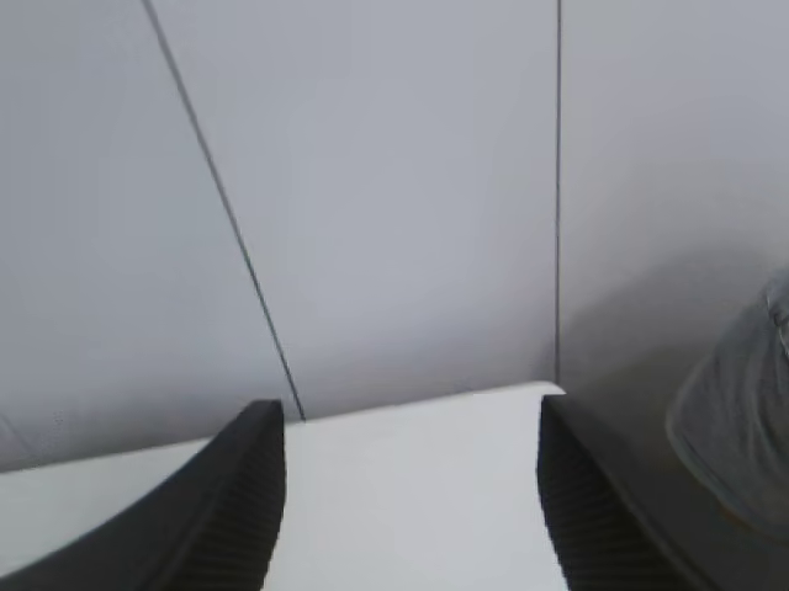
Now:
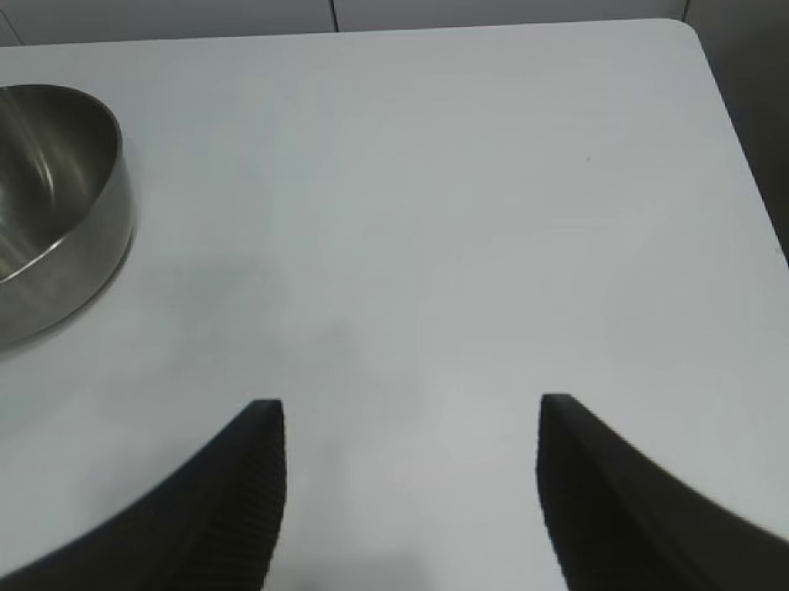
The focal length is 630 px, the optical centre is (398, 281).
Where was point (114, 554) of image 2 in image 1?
on the gripper
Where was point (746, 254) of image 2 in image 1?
out of view
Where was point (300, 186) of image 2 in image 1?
out of view
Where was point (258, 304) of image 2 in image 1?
out of view
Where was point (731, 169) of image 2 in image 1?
hidden
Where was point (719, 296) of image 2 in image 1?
out of view
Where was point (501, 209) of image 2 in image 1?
out of view
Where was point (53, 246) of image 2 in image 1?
out of view
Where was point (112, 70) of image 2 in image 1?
[101, 506]
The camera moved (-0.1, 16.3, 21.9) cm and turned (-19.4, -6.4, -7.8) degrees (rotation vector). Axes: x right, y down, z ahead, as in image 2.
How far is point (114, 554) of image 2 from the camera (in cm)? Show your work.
In image 1: it moves with the camera, so can't triangulate
Depth ≈ 7.0 cm
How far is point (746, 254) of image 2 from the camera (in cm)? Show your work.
In image 1: out of view, so can't triangulate
Depth ≈ 45.4 cm
